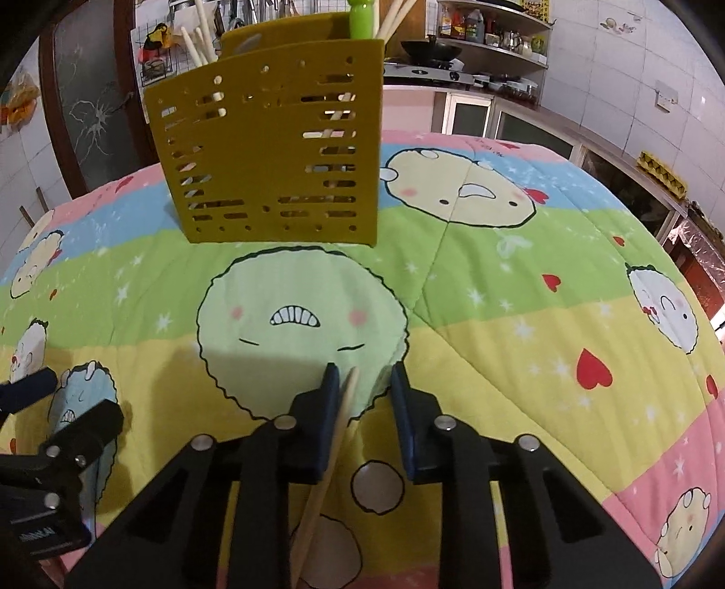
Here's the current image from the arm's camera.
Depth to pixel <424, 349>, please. About 0.131 m from the camera.
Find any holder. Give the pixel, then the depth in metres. <272, 154>, 0.141 m
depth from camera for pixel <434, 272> Pixel <434, 272> sits about 0.163 m away.
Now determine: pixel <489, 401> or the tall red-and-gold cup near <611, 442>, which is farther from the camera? I can't see the tall red-and-gold cup here.
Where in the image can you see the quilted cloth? <499, 290>
